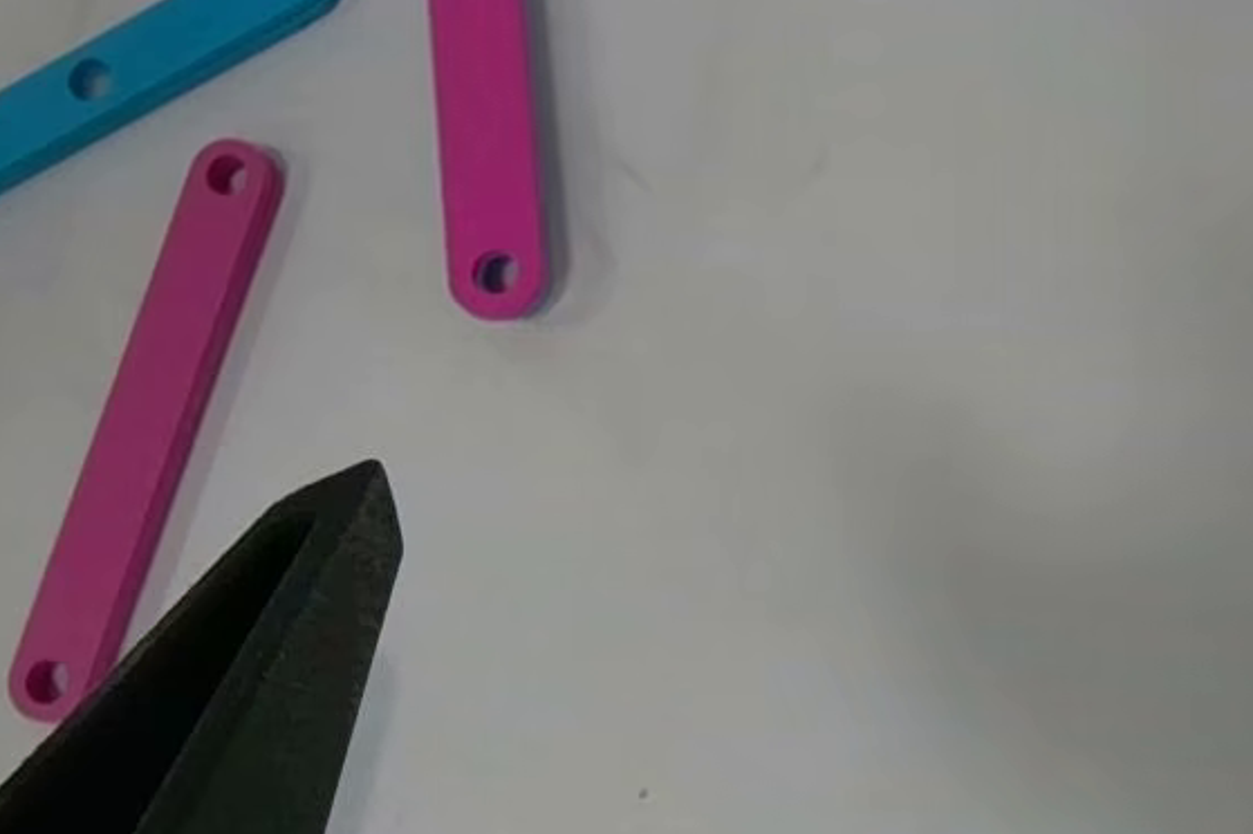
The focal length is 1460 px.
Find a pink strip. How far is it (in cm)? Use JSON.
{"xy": [113, 521], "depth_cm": 30.1}
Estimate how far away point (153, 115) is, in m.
0.324
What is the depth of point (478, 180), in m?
0.298
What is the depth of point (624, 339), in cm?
30.2
